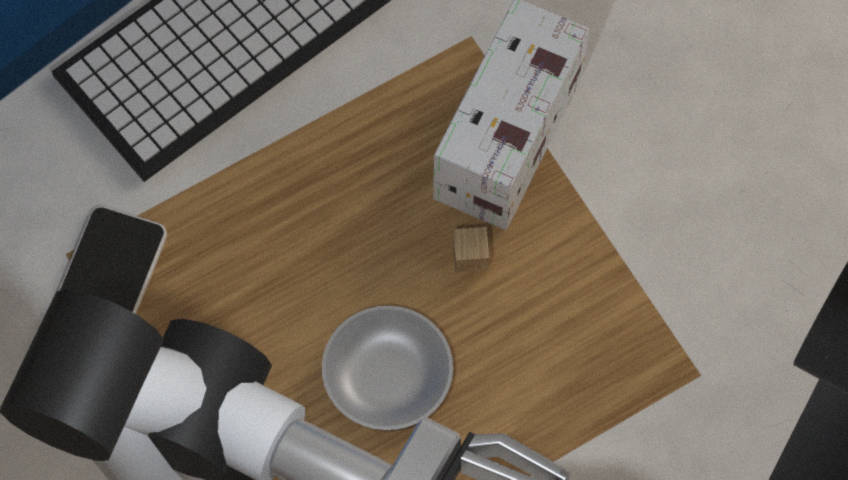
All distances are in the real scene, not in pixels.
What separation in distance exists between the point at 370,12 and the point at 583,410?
15.87 inches

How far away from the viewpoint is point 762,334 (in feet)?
6.53

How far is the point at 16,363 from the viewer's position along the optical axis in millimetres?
1978

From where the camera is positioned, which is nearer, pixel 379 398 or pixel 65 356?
pixel 65 356

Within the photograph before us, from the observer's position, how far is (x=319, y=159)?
2.05 metres

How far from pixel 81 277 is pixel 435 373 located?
12.09 inches

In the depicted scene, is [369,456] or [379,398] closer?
[369,456]

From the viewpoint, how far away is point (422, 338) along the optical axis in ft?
6.48

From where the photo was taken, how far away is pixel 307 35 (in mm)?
2073

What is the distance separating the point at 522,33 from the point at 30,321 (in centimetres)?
47.4

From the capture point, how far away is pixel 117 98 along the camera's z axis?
205.3 cm

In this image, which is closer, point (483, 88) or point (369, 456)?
point (369, 456)

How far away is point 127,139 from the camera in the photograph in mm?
2035

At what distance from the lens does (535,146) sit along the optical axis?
197.6 cm

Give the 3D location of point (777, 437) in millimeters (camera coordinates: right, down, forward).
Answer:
(289, 161, 1956)

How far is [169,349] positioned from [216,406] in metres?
0.05

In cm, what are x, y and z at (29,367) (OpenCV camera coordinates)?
(-25.3, 8.2, 153.5)
